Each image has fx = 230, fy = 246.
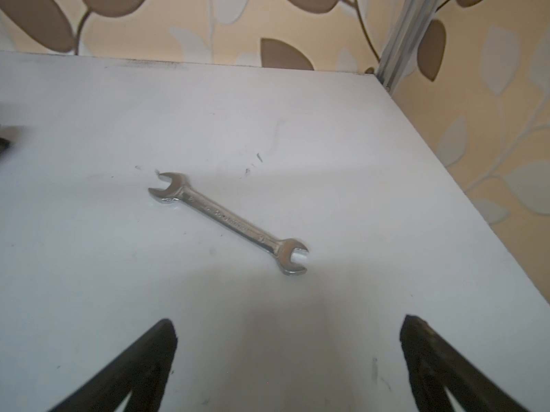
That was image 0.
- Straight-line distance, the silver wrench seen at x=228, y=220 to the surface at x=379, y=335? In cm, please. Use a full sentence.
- The estimated distance from the surface at x=379, y=335 to the silver wrench seen at x=228, y=220 is 13.6 cm.
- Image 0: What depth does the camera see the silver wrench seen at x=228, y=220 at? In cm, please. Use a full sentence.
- Relative to the camera, the silver wrench seen at x=228, y=220 sits at a depth of 19.0 cm.
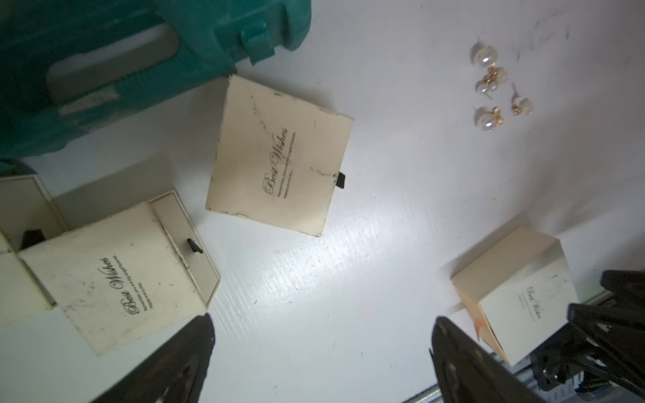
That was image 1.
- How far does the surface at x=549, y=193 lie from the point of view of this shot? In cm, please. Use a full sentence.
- The camera is separated from the surface at x=549, y=193 by 22.0 cm.
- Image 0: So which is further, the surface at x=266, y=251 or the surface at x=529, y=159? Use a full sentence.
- Between the surface at x=529, y=159 and the surface at x=266, y=251, the one that lies farther from the camera is the surface at x=529, y=159.
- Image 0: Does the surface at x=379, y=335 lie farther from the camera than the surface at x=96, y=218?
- No.
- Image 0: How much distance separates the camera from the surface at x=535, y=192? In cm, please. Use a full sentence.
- From where the picture was taken, the surface at x=535, y=192 is about 22.5 cm away.
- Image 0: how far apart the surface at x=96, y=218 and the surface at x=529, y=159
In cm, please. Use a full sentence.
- Between the surface at x=96, y=218 and the surface at x=529, y=159, the distance is 40.6 cm.
